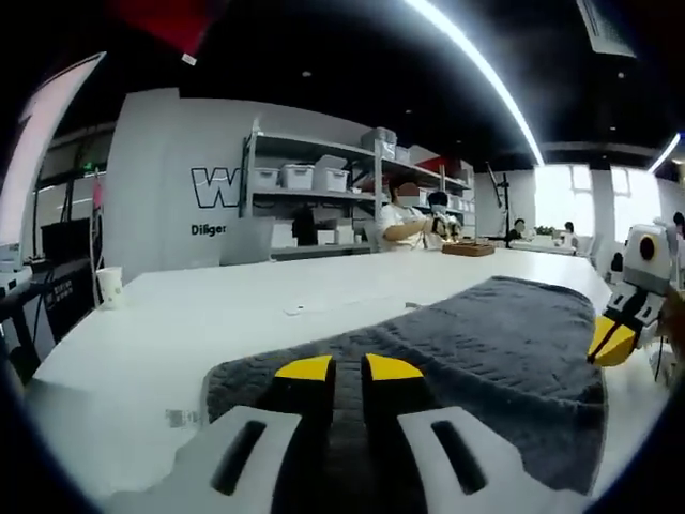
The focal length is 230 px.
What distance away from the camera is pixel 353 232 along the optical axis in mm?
2870

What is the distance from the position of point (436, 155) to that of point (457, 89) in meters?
2.28

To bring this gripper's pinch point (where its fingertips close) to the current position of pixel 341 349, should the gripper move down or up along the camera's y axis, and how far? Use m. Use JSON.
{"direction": "down", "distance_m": 0.061}

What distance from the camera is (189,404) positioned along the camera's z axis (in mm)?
133

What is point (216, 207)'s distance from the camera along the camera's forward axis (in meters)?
2.19

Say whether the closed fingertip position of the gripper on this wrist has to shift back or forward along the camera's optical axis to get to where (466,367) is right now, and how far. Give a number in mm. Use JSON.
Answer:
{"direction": "forward", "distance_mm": 73}

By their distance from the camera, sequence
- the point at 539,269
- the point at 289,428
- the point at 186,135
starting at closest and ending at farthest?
1. the point at 289,428
2. the point at 539,269
3. the point at 186,135

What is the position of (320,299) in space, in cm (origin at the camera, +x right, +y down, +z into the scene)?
(-5.2, 8.7, 46.1)

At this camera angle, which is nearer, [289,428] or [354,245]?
[289,428]

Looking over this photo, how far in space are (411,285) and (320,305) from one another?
10.25 inches

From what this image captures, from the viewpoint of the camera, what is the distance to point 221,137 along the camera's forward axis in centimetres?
208.3

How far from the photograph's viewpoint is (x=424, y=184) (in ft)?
12.84

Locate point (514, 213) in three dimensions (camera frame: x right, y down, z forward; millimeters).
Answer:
(4307, -1106, 4550)

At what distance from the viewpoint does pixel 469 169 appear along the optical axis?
4.68 m

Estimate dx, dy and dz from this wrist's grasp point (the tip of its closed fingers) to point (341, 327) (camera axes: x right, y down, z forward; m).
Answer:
(-0.003, 0.053, 0.201)

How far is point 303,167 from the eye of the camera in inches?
80.81

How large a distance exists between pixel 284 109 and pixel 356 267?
2703mm

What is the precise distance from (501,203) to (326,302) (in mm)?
2084

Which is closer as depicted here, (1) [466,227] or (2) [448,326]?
(2) [448,326]

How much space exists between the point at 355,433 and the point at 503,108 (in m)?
4.07

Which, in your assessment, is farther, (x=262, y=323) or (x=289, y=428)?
(x=262, y=323)

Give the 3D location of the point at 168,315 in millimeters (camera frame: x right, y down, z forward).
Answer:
(-327, 108, 314)

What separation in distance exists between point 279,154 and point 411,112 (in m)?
2.11

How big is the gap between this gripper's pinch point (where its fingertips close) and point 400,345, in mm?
159

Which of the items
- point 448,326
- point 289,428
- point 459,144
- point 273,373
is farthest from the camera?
point 459,144

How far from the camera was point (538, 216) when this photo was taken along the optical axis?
401.2cm

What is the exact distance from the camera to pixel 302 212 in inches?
98.89
